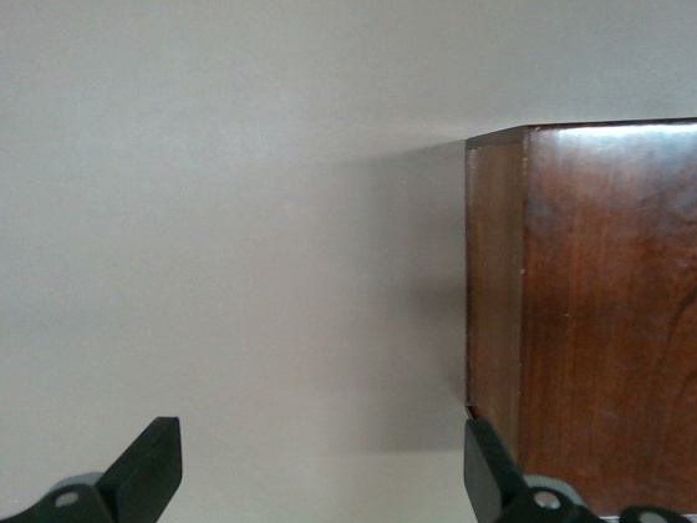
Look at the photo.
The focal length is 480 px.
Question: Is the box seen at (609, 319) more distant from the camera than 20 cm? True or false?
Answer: true

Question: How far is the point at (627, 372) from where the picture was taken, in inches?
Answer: around 15.8 in

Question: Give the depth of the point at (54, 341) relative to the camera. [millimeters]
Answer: around 635 mm

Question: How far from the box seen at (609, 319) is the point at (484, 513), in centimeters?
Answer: around 31.7 cm

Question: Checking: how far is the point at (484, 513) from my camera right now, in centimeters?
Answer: around 13.0 cm

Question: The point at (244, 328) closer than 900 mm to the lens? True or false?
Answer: true

